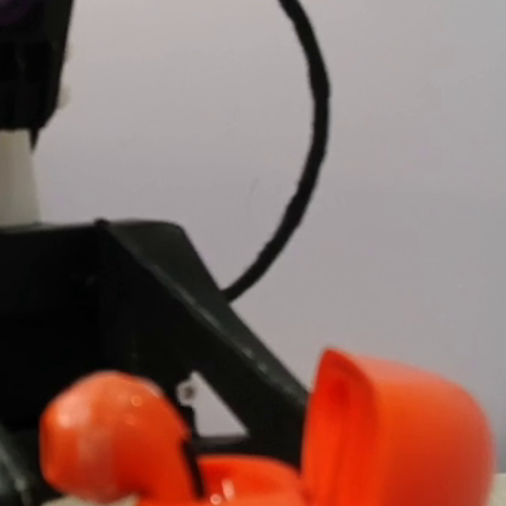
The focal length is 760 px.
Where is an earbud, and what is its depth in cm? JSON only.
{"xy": [115, 439], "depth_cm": 8.2}
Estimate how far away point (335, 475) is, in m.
0.084
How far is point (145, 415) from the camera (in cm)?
8.5
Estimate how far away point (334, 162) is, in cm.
77.4
